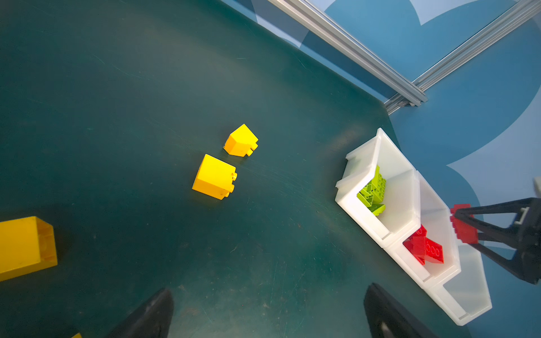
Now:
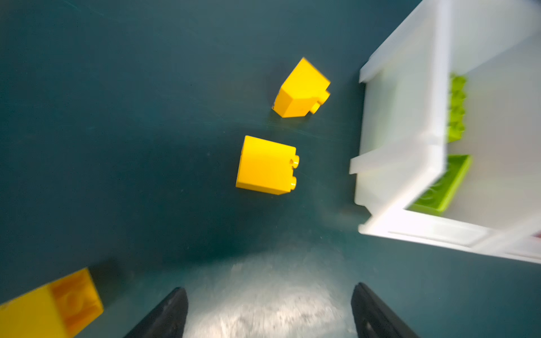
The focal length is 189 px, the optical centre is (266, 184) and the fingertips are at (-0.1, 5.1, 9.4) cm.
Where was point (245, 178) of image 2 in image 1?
[202, 177]
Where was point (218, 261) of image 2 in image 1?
[170, 239]
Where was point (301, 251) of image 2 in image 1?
[233, 241]
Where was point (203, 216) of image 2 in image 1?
[164, 204]
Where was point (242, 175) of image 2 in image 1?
[200, 174]
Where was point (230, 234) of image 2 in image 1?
[182, 220]
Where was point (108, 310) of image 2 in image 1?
[61, 266]
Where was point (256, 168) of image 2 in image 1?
[210, 171]
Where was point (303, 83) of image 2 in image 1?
[243, 135]
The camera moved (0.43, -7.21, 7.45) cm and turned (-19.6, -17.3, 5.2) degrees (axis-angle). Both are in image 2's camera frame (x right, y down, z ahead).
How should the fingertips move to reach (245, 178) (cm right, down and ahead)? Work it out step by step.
In image 1: (202, 177)
Lens distortion: small
With the camera's turn undone = (202, 177) rotated by (19.6, 17.3, -5.2) degrees = (256, 114)
Parallax in y = 114 − 178 = -64 px
Pixels from centre = 114 − 184 = -70 px
Depth = (focal length × move down − pixels from centre × move ahead) / parallax = (189 × (-7.21) − (-70) × 7.45) / (-64) = (-1362.69 − (-521.5)) / (-64) = -841.19 / (-64) = 13.1 cm
Right of the camera = (x − centre x) × depth / focal length = (245 − 266) × 13.1 / 189 = -1.5 cm
Down from the camera = (y − centre y) × depth / focal length = (178 − 184) × 13.1 / 189 = -0.4 cm
Offset = (right, down, depth) − fingertips = (-1.5, -0.4, 13.1) − (-0.1, 5.1, 9.4) = (-1.4, -5.5, 3.7) cm
Between the fingers? no
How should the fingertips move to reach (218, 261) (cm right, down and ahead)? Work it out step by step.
In image 1: (170, 239)
Lens distortion: small
With the camera's turn undone = (170, 239) rotated by (19.6, 17.3, -5.2) degrees = (238, 175)
Parallax in y = 175 − 261 = -86 px
Pixels from centre = 175 − 184 = -9 px
Depth = (focal length × move down − pixels from centre × move ahead) / parallax = (189 × (-7.21) − (-9) × 7.45) / (-86) = (-1362.69 − (-67.05)) / (-86) = -1295.64 / (-86) = 15.1 cm
Right of the camera ≈ -3.8 cm
Down from the camera ≈ 5.7 cm
Offset = (right, down, depth) − fingertips = (-3.8, 5.7, 15.1) − (-0.1, 5.1, 9.4) = (-3.7, 0.6, 5.7) cm
Between the fingers? no
